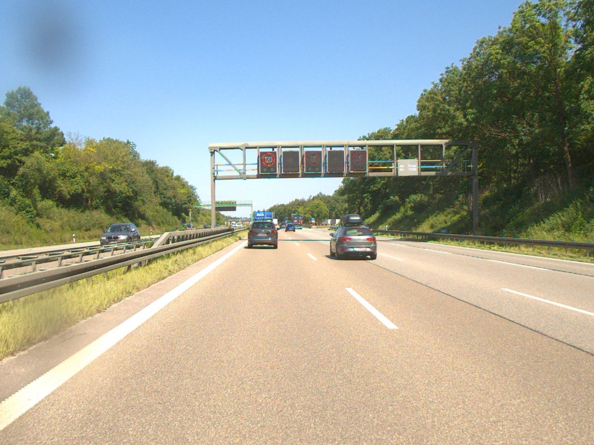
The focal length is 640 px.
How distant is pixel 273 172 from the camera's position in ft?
177

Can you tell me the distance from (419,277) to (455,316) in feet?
25.2

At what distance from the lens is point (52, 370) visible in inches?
260

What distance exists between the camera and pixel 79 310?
392 inches

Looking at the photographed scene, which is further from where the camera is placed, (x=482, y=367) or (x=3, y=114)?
(x=3, y=114)

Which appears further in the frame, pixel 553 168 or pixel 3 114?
pixel 3 114

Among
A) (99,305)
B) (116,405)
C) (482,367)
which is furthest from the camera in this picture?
(99,305)

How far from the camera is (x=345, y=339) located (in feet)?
27.6

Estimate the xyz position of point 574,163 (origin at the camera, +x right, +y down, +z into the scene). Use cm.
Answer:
(2239, -456, 5214)

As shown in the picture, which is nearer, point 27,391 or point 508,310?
point 27,391

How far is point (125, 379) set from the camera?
6.18m

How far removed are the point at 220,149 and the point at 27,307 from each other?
47.2m

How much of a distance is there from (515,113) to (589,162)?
25.3 ft

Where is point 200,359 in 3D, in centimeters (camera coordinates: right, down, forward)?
(-108, 146, 715)

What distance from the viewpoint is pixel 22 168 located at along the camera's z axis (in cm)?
7597

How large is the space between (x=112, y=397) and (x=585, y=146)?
163 ft

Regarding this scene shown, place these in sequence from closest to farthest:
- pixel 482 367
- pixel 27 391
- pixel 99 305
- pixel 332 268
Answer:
pixel 27 391, pixel 482 367, pixel 99 305, pixel 332 268

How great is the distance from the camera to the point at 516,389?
237 inches

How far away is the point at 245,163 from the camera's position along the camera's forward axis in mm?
54462

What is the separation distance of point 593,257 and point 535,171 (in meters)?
29.1

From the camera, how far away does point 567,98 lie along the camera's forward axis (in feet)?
156

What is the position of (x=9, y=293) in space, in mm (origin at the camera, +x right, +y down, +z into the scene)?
(-3874, 911, 8558)

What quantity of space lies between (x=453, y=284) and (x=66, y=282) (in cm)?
930
